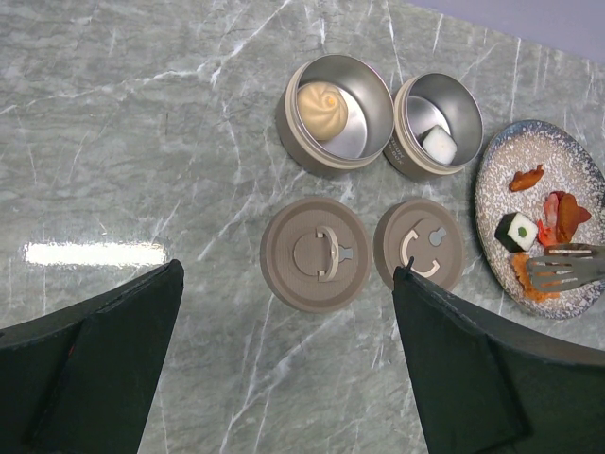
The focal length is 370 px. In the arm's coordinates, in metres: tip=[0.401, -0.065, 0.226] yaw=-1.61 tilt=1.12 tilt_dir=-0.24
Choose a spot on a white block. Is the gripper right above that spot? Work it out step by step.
White block: pixel (440, 145)
Spot straight below the gripper: (209, 289)
Gap right in the picture ≈ 0.244 m
Gap up in the picture ≈ 0.167 m
Picture right, in the arm's axes = (cos(yaw), sin(yaw)) = (cos(-1.61), sin(-1.61)) = (-0.039, -0.999)
Picture up, in the arm's axes = (-sin(yaw), cos(yaw)) = (0.999, -0.039)
Move = gap right · picture right + gap up · picture up = 0.244 · (-0.039, -0.999) + 0.167 · (0.999, -0.039) = (0.157, -0.250) m
Target = tip + move = (0.401, -0.065) + (0.157, -0.250) = (0.558, -0.315) m
Length of the move = √(0.157² + (-0.250)²) = 0.295 m
Lined up (within 0.02 m)? 0.295 ≥ 0.02, so no
